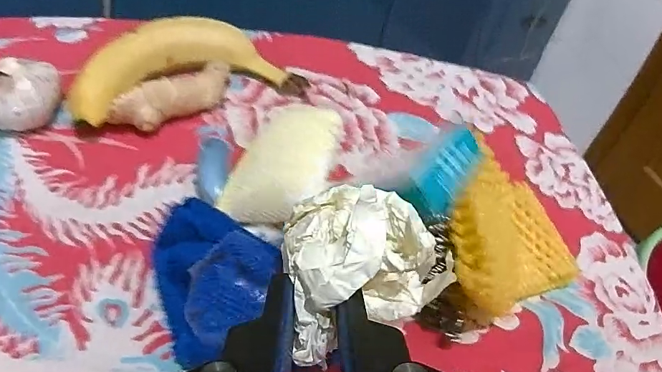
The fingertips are 69 mm off the table.
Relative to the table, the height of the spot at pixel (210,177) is 16 mm.
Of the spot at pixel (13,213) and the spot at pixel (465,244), the spot at pixel (13,213) is lower.
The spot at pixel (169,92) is 19 mm above the table.
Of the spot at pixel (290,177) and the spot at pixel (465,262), the spot at pixel (465,262) is higher.
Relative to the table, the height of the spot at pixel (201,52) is 20 mm.
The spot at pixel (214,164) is 20 mm above the table.
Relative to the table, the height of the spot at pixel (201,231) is 29 mm.
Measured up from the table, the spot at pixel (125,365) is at 0 mm.
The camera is 183 mm above the table.
